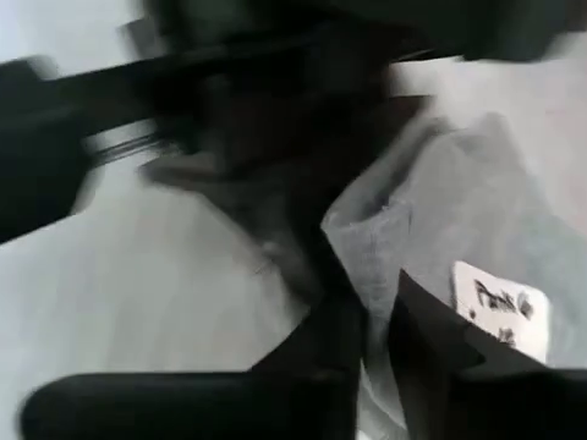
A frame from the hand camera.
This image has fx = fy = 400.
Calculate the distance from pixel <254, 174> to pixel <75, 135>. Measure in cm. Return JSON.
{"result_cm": 4.3}
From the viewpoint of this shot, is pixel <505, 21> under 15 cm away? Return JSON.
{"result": true}
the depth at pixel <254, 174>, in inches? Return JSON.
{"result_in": 4.0}
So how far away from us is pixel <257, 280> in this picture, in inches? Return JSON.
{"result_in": 6.3}
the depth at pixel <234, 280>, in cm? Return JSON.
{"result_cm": 15.9}
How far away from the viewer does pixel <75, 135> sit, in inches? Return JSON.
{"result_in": 2.6}
